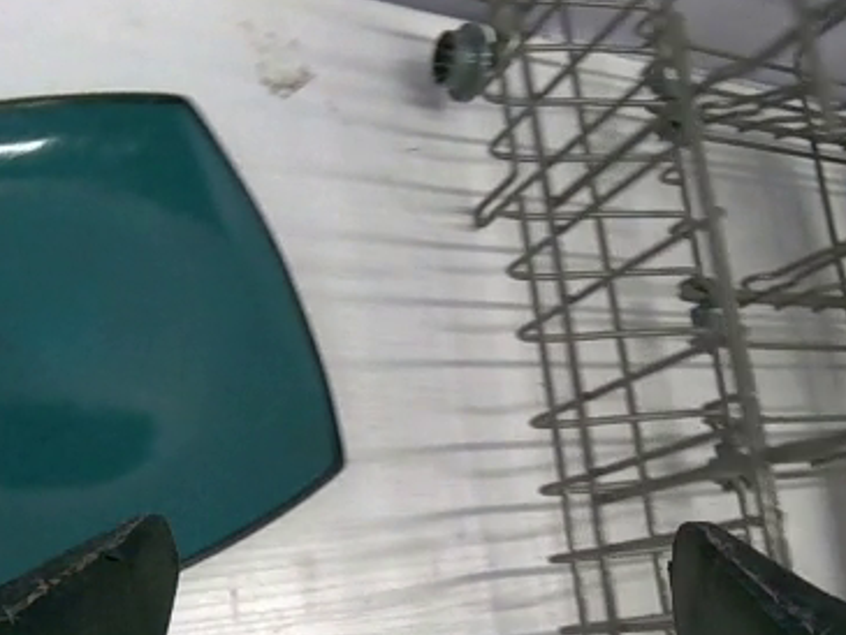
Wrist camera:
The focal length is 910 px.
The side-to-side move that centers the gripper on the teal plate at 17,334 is 0.152 m left.
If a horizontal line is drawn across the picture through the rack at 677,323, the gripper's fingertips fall below it.
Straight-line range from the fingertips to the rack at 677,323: 0.335 m.
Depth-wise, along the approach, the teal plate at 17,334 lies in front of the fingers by 0.152 m.
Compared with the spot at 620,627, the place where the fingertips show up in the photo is higher.
